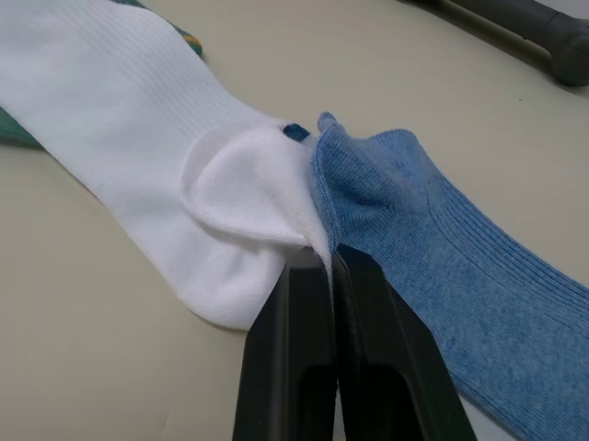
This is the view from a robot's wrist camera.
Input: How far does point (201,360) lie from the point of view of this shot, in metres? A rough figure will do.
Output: roughly 0.09 m
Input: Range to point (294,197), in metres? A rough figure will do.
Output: roughly 0.10 m
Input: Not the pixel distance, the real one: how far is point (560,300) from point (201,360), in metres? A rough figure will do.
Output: roughly 0.12 m
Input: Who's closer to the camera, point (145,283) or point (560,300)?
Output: point (145,283)
